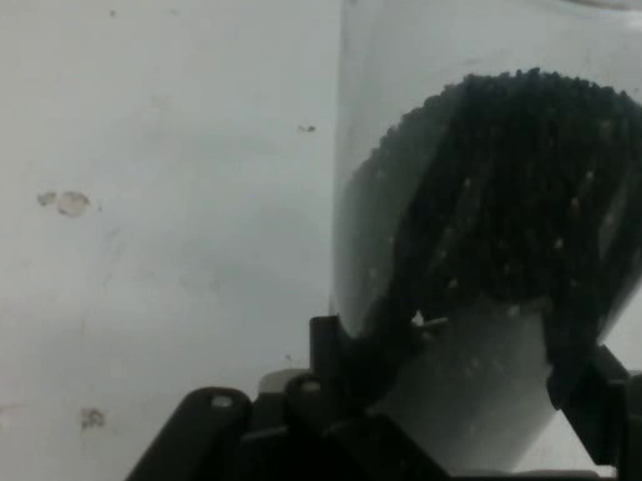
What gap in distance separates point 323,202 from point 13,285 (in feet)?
0.40

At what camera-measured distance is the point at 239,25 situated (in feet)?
1.23

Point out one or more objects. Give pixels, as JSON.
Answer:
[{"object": "jar", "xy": [507, 168]}]

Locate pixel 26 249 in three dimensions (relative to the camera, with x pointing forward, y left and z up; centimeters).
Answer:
(28.9, 11.2, -0.3)

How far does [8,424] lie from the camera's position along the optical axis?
246 mm

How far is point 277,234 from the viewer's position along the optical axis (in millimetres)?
294

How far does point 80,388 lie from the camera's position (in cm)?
25.3

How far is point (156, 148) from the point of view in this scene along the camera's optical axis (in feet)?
1.06

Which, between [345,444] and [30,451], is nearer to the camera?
[345,444]

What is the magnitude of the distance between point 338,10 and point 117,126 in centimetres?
13.0

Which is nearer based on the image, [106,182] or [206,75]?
[106,182]

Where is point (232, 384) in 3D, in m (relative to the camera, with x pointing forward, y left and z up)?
(0.254, 0.030, -0.048)

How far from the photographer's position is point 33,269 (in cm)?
28.3

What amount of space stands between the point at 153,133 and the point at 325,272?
0.10 metres

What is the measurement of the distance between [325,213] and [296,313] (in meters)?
0.05

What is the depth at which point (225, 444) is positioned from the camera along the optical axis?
12.4 centimetres

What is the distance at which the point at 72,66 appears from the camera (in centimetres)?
35.5

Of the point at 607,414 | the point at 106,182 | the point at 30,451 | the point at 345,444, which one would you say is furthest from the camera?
the point at 106,182
